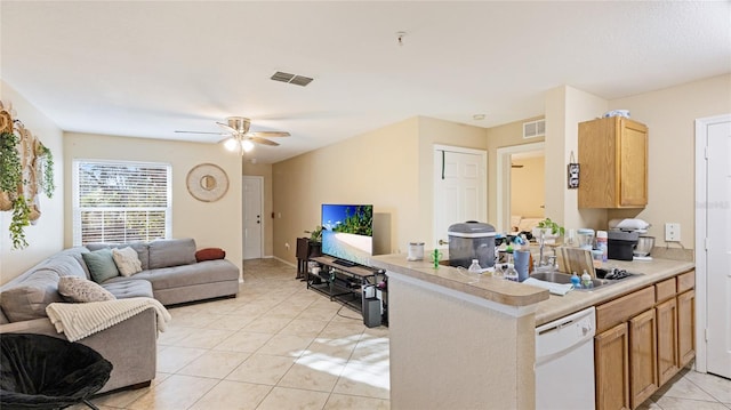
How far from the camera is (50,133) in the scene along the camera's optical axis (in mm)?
4094

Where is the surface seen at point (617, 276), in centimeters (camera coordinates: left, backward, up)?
(-161, -220, -46)

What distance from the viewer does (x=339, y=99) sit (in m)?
3.31

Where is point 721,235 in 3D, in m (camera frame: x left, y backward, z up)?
(-2.73, -2.64, -0.24)

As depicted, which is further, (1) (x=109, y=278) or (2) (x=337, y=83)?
(1) (x=109, y=278)

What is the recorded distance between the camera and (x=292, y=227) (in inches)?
292

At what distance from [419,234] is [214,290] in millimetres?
2919

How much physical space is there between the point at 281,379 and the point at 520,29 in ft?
9.53

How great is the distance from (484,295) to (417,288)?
48 centimetres

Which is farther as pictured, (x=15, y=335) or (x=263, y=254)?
(x=263, y=254)

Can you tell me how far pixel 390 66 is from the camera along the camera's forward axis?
252 cm

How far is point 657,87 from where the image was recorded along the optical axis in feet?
9.52

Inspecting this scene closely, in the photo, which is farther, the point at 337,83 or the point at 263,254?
the point at 263,254

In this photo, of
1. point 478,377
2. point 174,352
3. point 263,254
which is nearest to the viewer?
point 478,377

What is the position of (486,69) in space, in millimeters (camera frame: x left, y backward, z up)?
(-897, -2561, 1012)

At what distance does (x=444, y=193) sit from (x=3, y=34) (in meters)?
3.85

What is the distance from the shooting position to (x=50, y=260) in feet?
11.2

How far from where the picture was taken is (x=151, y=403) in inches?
94.0

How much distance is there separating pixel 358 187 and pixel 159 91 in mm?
2811

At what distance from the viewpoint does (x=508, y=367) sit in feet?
4.47

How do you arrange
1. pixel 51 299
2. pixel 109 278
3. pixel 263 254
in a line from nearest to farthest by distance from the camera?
pixel 51 299 < pixel 109 278 < pixel 263 254

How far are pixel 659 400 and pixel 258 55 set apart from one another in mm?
3573

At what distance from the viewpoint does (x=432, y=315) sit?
1.74m
